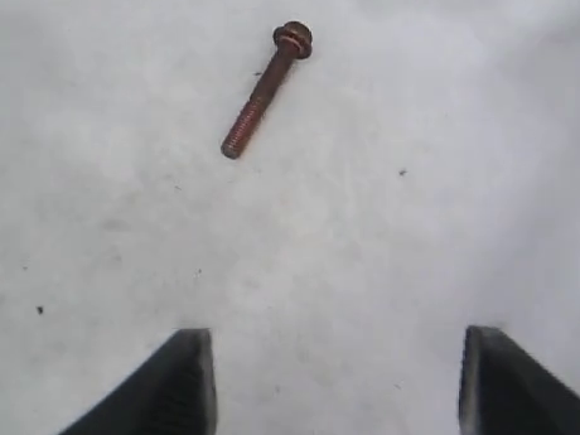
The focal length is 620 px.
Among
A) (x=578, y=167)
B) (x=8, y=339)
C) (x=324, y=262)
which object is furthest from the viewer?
(x=578, y=167)

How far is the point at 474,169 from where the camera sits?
0.369m

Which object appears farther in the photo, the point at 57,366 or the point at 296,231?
the point at 296,231

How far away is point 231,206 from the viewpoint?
12.11 inches

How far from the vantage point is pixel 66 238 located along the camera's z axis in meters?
0.277

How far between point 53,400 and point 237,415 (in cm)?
7.4

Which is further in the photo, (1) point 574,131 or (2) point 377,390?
(1) point 574,131

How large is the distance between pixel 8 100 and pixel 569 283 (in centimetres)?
31.4

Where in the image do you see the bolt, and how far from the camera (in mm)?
(266,90), 323 mm

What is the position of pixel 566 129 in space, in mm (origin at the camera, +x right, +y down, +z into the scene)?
(186, -59, 408)

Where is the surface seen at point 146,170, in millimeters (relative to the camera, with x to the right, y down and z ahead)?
(-67, -22, 300)

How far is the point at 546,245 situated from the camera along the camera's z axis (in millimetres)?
367

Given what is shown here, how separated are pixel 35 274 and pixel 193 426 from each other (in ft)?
0.608

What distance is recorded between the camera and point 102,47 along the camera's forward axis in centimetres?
31.5

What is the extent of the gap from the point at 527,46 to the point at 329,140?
0.603ft

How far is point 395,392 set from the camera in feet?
0.991

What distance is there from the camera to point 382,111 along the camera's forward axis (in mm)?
361

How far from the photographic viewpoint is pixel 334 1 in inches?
14.91
